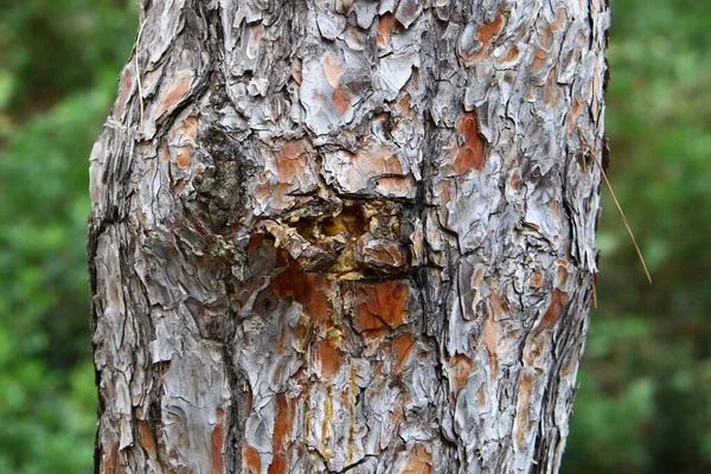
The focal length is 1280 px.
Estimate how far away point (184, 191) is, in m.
0.550
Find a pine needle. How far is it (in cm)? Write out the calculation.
Pixel: (621, 212)
Edge pixels: (581, 134), (651, 283)
Size in the image = sqrt((651 - 581)^2 + (283 - 134)^2) = 165 px
Real size ≈ 8.0 cm
Distance = focal length * real size / size in the image = 1280 * 8.0 / 165 = 62.1 cm
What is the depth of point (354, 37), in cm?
55.1
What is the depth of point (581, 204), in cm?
59.4
